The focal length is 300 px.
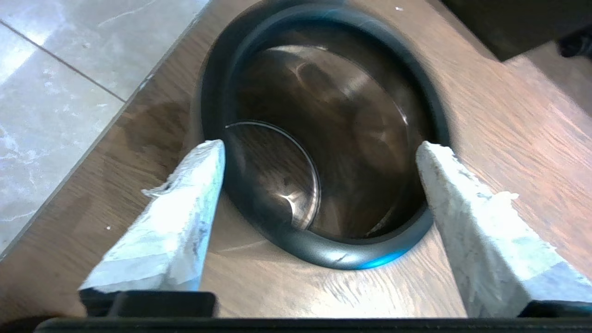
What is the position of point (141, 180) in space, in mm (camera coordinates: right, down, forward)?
(-241, 19, 459)

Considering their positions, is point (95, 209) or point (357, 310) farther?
point (357, 310)

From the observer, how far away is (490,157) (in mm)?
648

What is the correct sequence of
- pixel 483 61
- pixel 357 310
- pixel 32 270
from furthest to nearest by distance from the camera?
pixel 483 61 → pixel 357 310 → pixel 32 270

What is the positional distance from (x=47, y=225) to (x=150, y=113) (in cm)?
21.5

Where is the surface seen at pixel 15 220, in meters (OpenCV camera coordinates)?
(-0.395, 0.074, 0.412)

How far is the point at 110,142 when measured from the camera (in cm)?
45.1

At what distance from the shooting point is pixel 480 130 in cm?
64.6

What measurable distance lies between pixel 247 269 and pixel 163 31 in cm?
41.5

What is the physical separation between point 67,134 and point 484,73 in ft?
2.645

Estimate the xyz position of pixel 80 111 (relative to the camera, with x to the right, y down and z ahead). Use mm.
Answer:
(-325, -85, 442)

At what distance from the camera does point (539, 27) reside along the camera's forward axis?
0.581m

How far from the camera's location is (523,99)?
68.6 cm

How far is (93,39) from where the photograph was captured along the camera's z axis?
454mm

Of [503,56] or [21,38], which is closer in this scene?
[21,38]

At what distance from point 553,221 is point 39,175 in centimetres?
99.8

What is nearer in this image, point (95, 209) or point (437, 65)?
point (95, 209)

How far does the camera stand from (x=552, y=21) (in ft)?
1.841

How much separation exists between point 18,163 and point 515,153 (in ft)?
3.028

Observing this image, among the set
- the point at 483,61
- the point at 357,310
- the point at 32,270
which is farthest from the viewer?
the point at 483,61

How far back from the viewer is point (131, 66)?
466 mm

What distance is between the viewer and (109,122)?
45.2 centimetres

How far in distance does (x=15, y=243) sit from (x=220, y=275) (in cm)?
28.6
